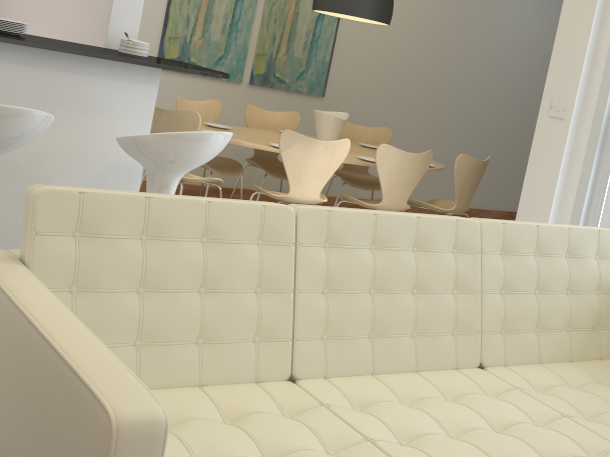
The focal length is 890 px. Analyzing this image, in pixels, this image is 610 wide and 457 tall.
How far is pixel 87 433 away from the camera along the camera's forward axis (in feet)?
5.05

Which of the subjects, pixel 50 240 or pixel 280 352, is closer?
pixel 50 240

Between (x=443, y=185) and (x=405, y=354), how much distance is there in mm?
6617

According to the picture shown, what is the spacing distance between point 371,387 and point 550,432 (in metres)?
0.52

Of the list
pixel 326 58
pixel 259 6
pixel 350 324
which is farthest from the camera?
pixel 326 58

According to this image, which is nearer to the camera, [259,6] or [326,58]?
[259,6]

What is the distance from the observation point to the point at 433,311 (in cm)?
293

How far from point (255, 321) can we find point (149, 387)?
1.17 feet

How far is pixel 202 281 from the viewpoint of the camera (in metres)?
2.43

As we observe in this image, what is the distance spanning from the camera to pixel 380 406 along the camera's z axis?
2.55 m

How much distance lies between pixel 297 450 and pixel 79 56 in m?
2.04

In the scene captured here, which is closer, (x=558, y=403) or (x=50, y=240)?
(x=50, y=240)

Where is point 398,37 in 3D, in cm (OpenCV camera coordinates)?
(90, -185, 844)

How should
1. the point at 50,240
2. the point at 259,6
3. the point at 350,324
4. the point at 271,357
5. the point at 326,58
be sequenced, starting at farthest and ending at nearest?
the point at 326,58, the point at 259,6, the point at 350,324, the point at 271,357, the point at 50,240

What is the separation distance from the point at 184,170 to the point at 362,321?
1083mm

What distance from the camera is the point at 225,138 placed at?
3.42 metres

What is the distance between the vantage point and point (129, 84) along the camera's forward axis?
3706mm

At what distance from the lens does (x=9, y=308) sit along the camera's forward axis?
1.91 m

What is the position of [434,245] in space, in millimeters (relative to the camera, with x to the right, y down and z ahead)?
(424, 54, 2938)

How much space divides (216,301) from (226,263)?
0.11 metres

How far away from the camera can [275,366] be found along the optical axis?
2558 millimetres

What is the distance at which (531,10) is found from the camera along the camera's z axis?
9.38 meters

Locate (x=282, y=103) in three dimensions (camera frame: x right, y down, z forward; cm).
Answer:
(-20, -112, 790)
